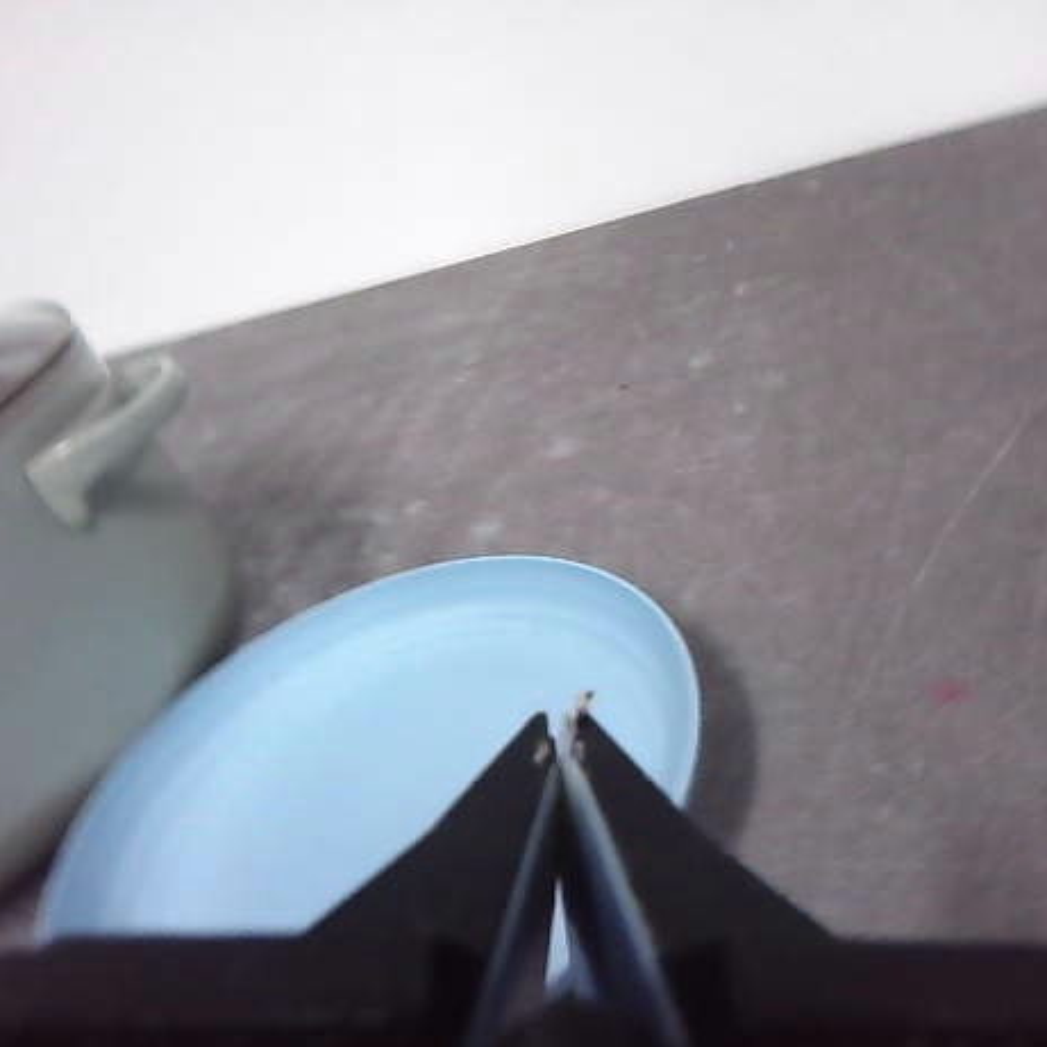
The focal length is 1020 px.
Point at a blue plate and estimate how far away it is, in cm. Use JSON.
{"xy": [319, 750], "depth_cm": 34.8}
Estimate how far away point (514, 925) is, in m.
0.090
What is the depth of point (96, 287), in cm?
88.2
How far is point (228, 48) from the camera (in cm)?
74.2
